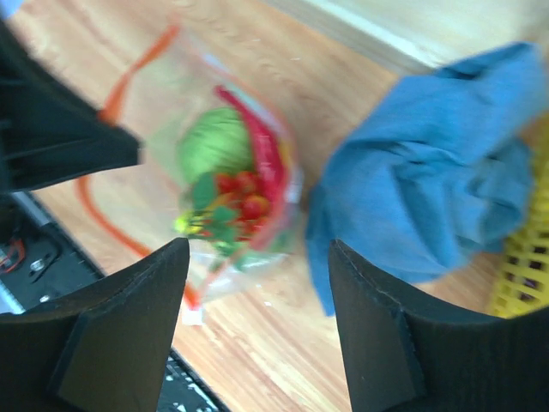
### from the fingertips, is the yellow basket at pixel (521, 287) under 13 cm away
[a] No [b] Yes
a

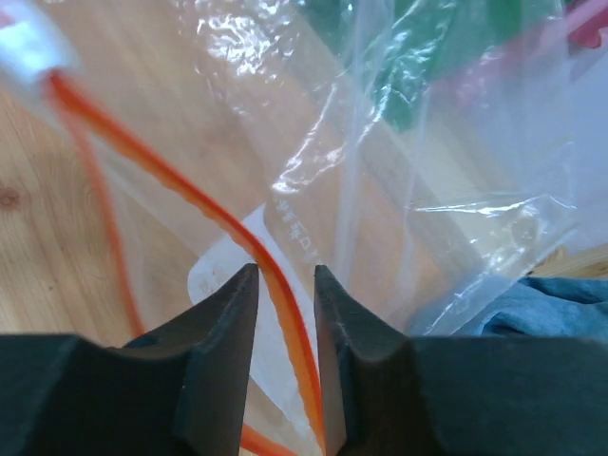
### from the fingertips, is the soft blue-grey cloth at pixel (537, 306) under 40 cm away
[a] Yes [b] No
a

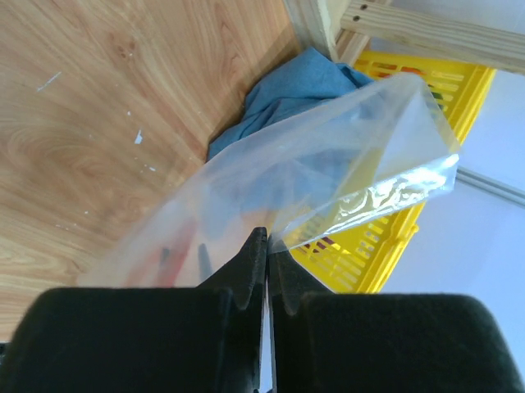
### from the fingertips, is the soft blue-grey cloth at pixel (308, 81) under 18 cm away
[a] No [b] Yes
a

